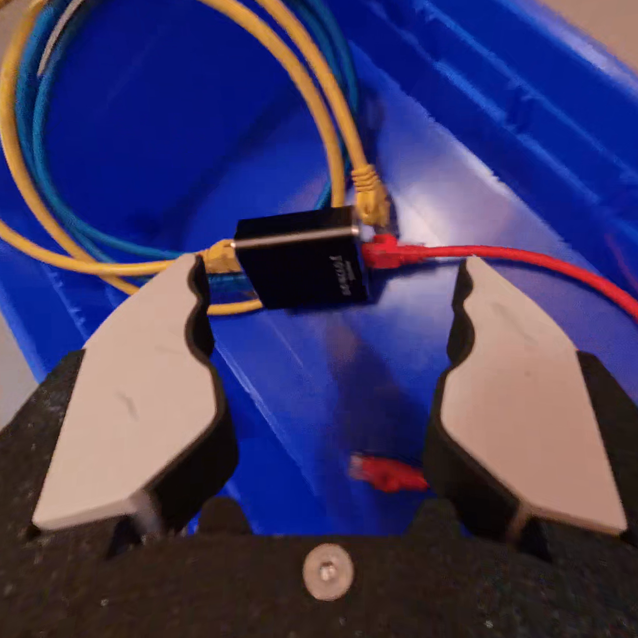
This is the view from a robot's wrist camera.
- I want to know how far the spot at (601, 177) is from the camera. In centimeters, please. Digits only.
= 13.0
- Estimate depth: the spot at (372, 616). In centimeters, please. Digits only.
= 4.8
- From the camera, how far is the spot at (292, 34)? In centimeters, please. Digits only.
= 16.1
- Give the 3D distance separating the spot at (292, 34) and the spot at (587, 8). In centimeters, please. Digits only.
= 14.7
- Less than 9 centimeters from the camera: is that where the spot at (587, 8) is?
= No.
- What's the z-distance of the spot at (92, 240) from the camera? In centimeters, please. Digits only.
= 20.9
